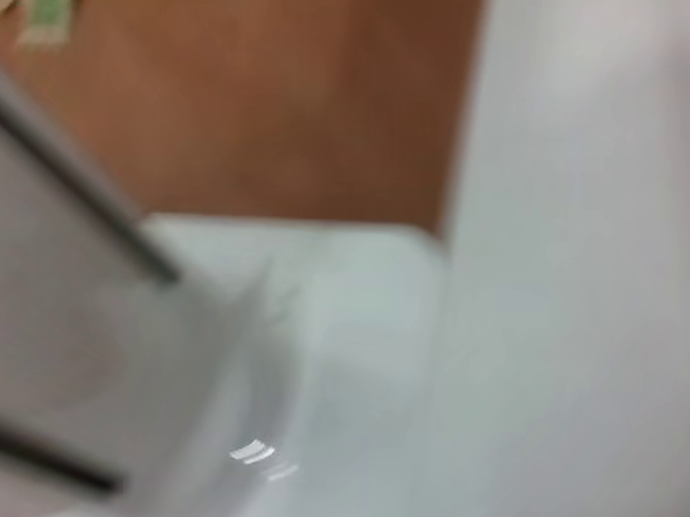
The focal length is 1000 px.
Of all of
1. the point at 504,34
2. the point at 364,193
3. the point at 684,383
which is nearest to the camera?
the point at 684,383

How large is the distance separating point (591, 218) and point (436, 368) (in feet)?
0.215

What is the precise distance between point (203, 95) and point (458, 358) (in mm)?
820

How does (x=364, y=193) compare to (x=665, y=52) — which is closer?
(x=665, y=52)

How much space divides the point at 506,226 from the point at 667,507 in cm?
9.5

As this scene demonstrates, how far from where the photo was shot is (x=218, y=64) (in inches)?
42.74

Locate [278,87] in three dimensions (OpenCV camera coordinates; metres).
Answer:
(-0.069, -0.177, 1.053)

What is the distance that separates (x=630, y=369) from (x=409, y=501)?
0.242 ft

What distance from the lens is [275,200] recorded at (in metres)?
1.000

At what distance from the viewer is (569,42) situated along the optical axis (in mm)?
331

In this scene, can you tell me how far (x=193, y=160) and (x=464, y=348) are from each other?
0.780 meters

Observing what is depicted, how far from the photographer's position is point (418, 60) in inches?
40.19

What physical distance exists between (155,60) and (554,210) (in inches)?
34.13

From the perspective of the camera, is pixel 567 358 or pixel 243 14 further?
pixel 243 14

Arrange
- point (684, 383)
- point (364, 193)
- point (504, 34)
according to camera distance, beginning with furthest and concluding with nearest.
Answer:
point (364, 193) → point (504, 34) → point (684, 383)

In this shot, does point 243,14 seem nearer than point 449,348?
No

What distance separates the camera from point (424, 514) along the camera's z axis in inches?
11.26

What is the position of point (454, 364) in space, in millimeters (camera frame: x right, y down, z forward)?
(33, 32, 300)

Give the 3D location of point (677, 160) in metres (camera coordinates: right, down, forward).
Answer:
(0.101, -0.030, 0.308)

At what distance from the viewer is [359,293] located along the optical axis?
2.392 feet

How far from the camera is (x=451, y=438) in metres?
0.292

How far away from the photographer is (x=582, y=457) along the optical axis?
0.282 metres

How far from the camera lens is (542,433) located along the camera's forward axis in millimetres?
287
